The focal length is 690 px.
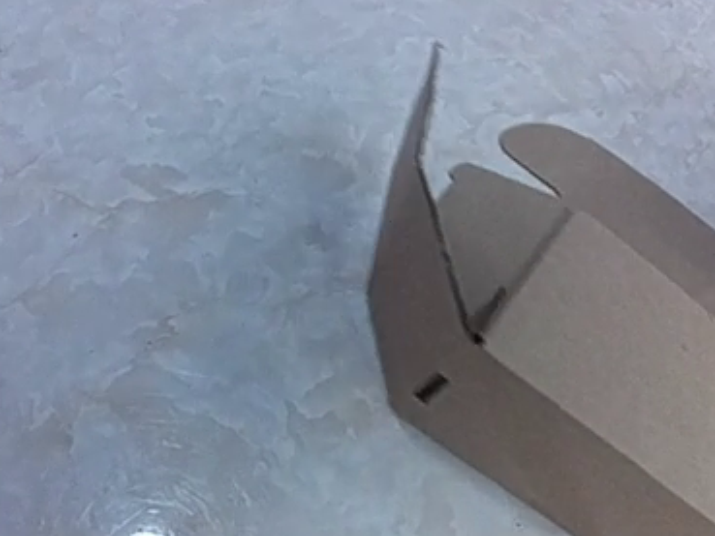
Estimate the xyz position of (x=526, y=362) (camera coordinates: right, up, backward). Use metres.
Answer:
(0.045, -0.025, -0.178)

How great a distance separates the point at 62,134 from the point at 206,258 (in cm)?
9.3

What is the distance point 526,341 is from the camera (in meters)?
0.180

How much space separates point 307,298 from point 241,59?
0.133 meters

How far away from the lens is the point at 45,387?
23.2 centimetres

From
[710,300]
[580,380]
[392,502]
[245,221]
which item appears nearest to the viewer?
[580,380]

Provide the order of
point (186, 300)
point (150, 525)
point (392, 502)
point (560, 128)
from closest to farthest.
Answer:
1. point (150, 525)
2. point (392, 502)
3. point (186, 300)
4. point (560, 128)

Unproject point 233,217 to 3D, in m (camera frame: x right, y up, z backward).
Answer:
(-0.051, 0.021, -0.281)

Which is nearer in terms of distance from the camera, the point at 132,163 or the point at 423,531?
the point at 423,531

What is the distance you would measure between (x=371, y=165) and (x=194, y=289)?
3.92 inches

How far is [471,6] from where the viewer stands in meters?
0.382

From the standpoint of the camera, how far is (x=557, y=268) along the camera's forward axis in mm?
185

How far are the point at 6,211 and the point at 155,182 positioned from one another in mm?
66

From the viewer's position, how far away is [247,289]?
0.876 ft

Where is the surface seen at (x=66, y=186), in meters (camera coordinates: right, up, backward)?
(-0.124, 0.036, -0.273)

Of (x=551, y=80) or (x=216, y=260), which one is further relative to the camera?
(x=551, y=80)

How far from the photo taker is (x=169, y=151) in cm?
29.1

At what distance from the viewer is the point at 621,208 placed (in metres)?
0.330

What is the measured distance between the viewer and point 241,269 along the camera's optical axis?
0.271 m

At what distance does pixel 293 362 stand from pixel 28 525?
116 millimetres

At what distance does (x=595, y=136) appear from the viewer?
13.79 inches

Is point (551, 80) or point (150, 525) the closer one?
point (150, 525)

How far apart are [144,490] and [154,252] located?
0.310 ft
